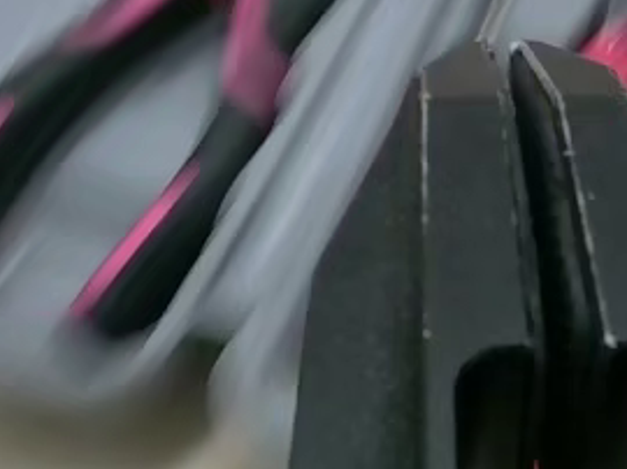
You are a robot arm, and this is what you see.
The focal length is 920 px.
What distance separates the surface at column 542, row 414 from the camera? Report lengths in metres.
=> 0.063m.
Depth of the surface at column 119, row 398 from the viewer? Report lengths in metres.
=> 0.159m.
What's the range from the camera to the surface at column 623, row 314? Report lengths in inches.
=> 2.3in.
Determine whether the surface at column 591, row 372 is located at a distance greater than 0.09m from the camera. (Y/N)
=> N.
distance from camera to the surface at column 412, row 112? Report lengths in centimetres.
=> 7.3cm.
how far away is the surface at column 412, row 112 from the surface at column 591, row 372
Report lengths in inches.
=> 1.0in.
